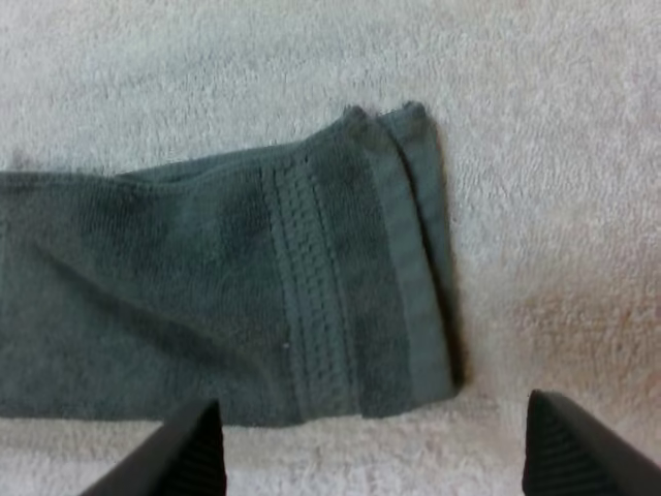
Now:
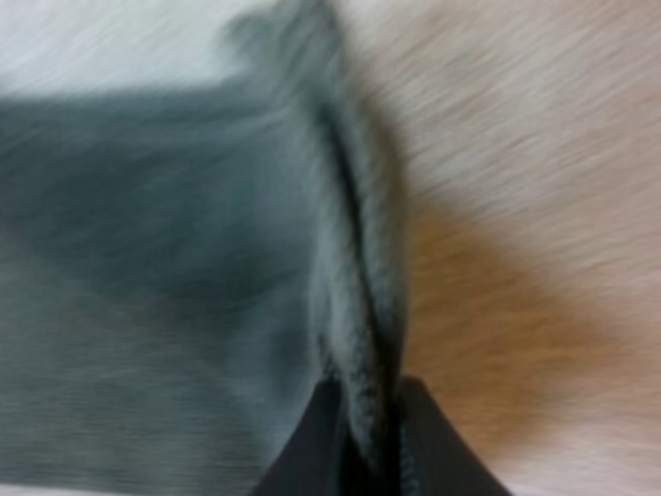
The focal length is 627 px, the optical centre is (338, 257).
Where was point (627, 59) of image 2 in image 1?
out of view
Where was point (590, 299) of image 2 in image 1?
out of view
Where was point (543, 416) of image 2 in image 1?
out of view
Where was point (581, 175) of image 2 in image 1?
out of view
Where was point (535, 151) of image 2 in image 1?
out of view
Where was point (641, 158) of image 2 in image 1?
out of view
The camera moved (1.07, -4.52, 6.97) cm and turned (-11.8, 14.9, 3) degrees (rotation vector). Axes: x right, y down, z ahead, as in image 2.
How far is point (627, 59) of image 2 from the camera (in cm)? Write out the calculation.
In image 1: out of view, so can't triangulate
Estimated depth ≈ 19.4 cm
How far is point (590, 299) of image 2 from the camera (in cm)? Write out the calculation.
In image 1: out of view, so can't triangulate
Estimated depth ≈ 19.8 cm
